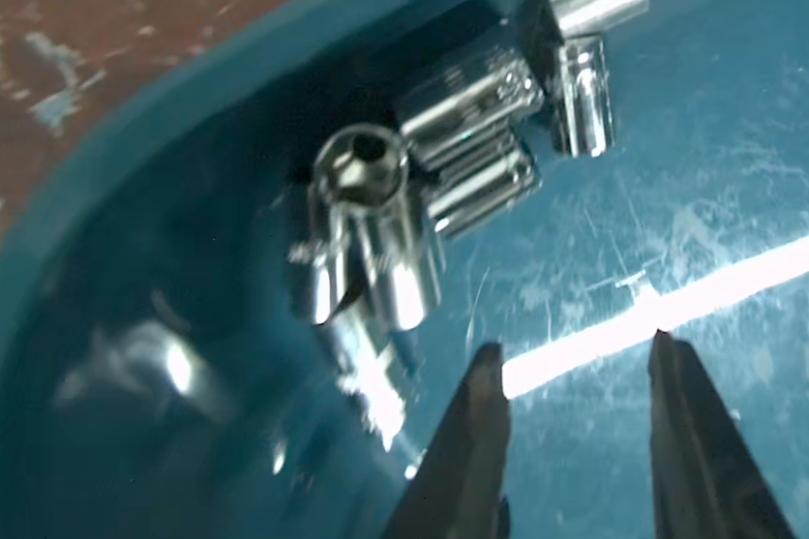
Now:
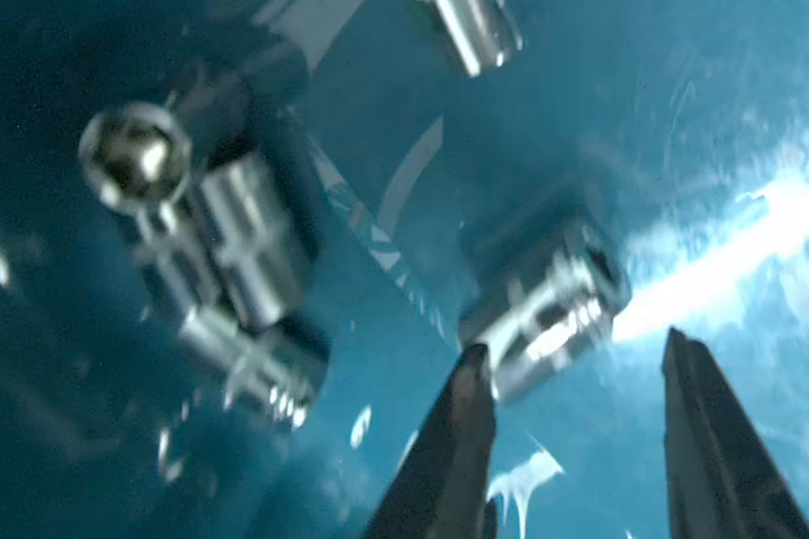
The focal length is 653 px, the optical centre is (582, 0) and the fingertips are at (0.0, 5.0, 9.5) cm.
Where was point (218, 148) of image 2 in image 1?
[413, 169]
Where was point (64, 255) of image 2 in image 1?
[242, 246]
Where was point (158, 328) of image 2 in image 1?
[287, 321]
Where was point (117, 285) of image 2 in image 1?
[264, 280]
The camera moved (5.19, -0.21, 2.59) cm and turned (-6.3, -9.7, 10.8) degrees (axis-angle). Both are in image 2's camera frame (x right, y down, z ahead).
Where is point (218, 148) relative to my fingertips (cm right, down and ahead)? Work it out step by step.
In image 1: (413, 169)
Lens distortion: small
With the camera's turn undone = (413, 169) rotated by (6.3, 9.7, -10.8) degrees = (555, 108)
Parallax in x = 555 − 218 = 337 px
Pixels from centre = 555 − 582 = -27 px
Depth = (focal length × move right − pixels from centre × move ahead) / parallax = (653 × 5.19 − (-27) × 2.59) / 337 = (3389.07 − (-69.93)) / 337 = 3459 / 337 = 10.3 cm
Right of the camera = (x − centre x) × depth / focal length = (218 − 582) × 10.3 / 653 = -5.7 cm
Down from the camera = (y − centre y) × depth / focal length = (148 − 0) × 10.3 / 653 = 2.3 cm
Offset = (right, down, depth) − fingertips = (-5.7, 2.3, 10.3) − (0.0, 5.0, 9.5) = (-5.7, -2.7, 0.8) cm
Between the fingers? no
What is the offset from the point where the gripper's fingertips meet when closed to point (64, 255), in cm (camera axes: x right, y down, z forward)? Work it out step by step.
In image 1: (242, 246)
Lens distortion: small
With the camera's turn undone = (242, 246) rotated by (6.3, 9.7, -10.8) degrees = (421, 198)
Parallax in x = 421 − 64 = 357 px
Pixels from centre = 421 − 582 = -161 px
Depth = (focal length × move right − pixels from centre × move ahead) / parallax = (653 × 5.19 − (-161) × 2.59) / 357 = (3389.07 − (-416.99)) / 357 = 3806.06 / 357 = 10.7 cm
Right of the camera ≈ -8.5 cm
Down from the camera ≈ 3.9 cm
Offset = (right, down, depth) − fingertips = (-8.5, 3.9, 10.7) − (0.0, 5.0, 9.5) = (-8.5, -1.1, 1.2) cm
Between the fingers? no
